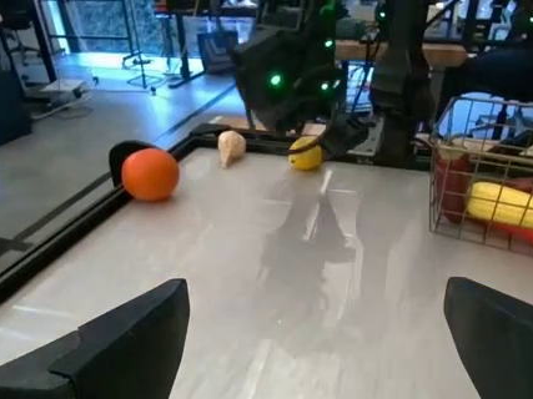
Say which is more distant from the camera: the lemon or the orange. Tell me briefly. The lemon is the farther one.
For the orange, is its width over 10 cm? no
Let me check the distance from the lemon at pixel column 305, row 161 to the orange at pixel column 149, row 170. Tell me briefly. It comes to 23.9 cm.
